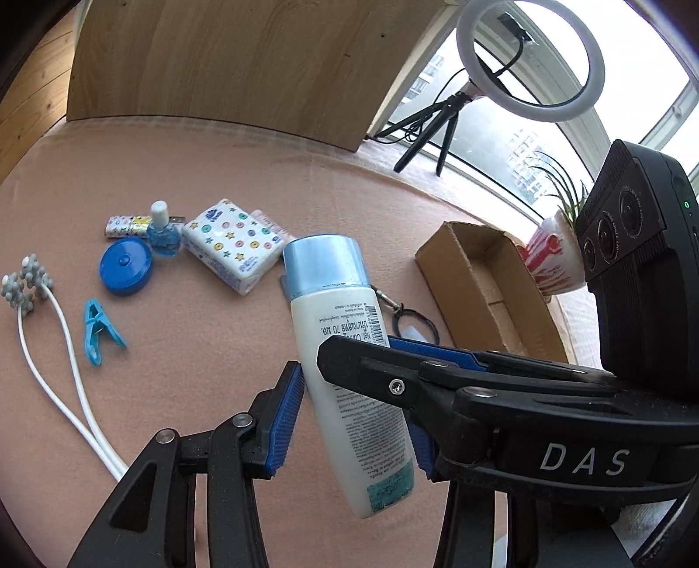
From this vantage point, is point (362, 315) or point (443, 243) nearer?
point (362, 315)

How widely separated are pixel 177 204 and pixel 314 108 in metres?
0.256

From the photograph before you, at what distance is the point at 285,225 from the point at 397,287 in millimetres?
137

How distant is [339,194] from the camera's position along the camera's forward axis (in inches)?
12.89

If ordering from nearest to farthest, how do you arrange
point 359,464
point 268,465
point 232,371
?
point 268,465, point 359,464, point 232,371

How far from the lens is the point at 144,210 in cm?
19.7

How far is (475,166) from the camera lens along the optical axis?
2.090 feet

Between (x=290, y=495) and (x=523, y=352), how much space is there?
0.370 meters

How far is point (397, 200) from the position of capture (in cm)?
38.4

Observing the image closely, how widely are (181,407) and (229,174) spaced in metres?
0.248

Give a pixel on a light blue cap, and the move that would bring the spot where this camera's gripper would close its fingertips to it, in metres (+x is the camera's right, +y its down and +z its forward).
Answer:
(325, 264), offset (-0.011, -0.050, -0.007)

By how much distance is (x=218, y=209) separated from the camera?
0.672ft

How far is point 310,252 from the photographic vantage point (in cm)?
12.5

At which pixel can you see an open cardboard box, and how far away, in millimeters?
(489, 283), 383 millimeters

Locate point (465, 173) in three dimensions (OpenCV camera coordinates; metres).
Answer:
(0.301, -0.330, 0.613)

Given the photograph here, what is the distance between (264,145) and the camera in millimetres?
318

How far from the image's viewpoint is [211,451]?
6.3 cm

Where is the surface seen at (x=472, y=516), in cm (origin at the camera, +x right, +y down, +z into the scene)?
(3.1, 5.5, 4.6)

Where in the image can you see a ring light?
[531,60]

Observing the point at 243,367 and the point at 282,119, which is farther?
the point at 282,119
